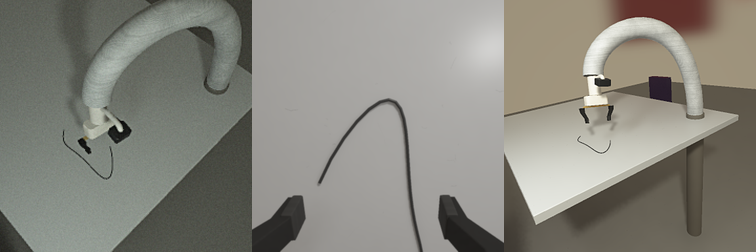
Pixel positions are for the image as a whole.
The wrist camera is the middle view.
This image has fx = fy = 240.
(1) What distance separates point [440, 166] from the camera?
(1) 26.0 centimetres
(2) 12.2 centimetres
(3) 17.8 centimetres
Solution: (1)
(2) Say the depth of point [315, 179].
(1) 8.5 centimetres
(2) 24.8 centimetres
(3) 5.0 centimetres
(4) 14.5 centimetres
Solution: (2)
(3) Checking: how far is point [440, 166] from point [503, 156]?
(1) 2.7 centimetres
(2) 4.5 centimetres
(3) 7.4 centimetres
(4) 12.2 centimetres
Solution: (3)
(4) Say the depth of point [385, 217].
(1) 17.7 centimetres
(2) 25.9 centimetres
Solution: (2)
